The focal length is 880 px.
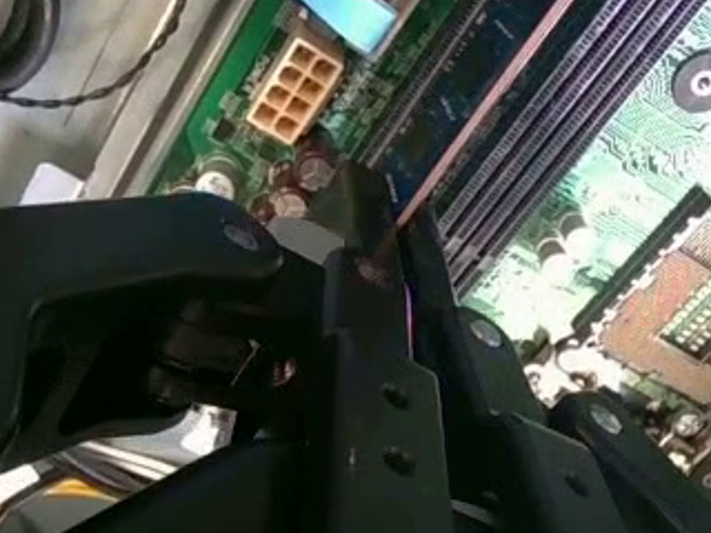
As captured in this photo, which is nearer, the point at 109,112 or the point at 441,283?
the point at 441,283

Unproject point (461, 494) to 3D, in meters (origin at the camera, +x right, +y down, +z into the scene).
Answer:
(0.012, 0.025, 0.098)

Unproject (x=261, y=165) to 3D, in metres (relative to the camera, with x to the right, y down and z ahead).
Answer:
(-0.018, -0.020, 0.171)

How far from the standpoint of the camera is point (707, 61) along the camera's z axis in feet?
0.540

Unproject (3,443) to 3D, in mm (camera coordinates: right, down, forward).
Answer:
(-27, 14, 68)

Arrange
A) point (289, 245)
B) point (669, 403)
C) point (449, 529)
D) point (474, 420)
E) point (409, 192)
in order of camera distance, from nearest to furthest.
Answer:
point (449, 529) → point (474, 420) → point (289, 245) → point (409, 192) → point (669, 403)

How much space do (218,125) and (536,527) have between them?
4.28 inches

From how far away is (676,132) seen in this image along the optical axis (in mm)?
172

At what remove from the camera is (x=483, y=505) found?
0.306ft

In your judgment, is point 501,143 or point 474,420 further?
point 501,143

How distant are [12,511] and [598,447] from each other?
18.0 centimetres

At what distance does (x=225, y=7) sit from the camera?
0.168 metres

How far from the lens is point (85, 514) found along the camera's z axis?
0.236m

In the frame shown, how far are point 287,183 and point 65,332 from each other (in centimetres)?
8.1

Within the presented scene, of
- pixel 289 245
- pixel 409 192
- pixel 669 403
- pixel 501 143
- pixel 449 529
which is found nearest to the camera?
pixel 449 529

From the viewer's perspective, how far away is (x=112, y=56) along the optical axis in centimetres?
17.6

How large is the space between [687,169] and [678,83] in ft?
0.062

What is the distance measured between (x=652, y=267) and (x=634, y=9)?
0.057 metres

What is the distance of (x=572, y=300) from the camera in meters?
0.192

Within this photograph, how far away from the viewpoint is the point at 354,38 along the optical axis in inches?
5.52

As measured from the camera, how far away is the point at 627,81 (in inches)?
6.34

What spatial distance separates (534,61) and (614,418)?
7.2 centimetres
